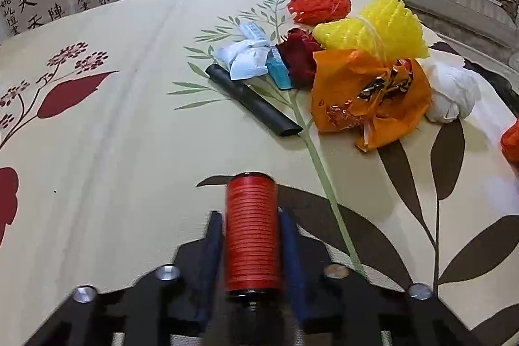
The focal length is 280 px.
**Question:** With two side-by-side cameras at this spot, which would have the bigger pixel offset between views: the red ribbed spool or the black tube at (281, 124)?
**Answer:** the red ribbed spool

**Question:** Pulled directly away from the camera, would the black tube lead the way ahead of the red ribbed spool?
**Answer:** yes

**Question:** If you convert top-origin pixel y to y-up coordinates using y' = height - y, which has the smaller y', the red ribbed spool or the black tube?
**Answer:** the red ribbed spool

